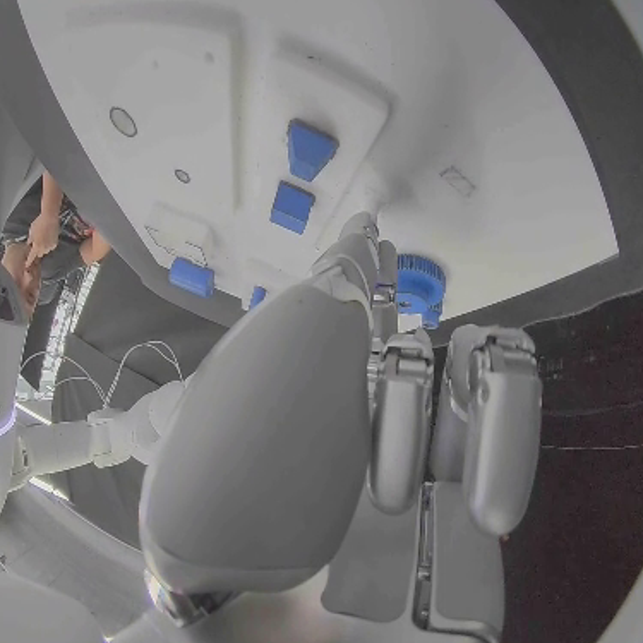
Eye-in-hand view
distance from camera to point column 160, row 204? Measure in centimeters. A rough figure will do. About 18 centimeters.
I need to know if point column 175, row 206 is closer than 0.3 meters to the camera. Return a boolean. True
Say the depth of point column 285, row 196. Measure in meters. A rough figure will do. About 0.12 meters.
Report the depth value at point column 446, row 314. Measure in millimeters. About 226 millimeters.
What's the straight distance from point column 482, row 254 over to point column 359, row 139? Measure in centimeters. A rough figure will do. About 11 centimeters.
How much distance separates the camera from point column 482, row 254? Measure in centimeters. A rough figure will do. About 14 centimeters.
